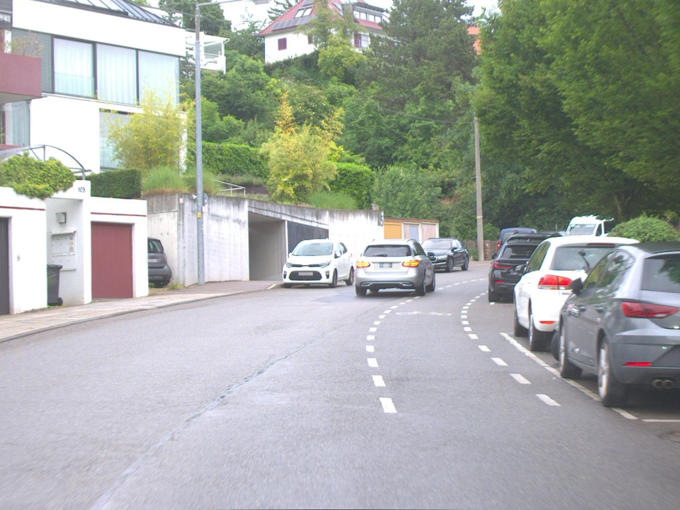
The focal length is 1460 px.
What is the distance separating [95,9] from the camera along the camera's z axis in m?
62.6

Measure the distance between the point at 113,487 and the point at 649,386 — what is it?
509cm

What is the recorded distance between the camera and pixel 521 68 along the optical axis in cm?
3492

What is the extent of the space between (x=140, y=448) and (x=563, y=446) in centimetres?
308

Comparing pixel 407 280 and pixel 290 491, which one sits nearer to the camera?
pixel 290 491

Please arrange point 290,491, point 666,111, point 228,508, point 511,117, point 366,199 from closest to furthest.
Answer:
point 228,508
point 290,491
point 666,111
point 511,117
point 366,199

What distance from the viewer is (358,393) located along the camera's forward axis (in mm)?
13726

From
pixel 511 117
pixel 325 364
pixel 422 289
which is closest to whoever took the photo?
pixel 325 364

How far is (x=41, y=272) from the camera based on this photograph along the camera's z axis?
31.5 meters

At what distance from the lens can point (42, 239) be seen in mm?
31555

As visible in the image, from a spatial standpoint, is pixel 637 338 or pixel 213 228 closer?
pixel 637 338

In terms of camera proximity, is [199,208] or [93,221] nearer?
[93,221]

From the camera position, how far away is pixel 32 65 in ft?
139

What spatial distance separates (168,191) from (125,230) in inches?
245

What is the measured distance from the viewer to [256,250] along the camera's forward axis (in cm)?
4990

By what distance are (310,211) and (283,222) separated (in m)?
1.53

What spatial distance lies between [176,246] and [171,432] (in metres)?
33.3

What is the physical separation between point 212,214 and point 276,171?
82.2ft

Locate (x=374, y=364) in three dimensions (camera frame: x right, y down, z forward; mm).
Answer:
(396, 1241, 16687)

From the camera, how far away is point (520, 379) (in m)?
15.2

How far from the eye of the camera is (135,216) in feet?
130

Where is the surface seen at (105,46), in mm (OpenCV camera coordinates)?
(-10240, -9028, 63407)

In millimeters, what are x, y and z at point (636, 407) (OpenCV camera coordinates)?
(2491, 1275, 12281)
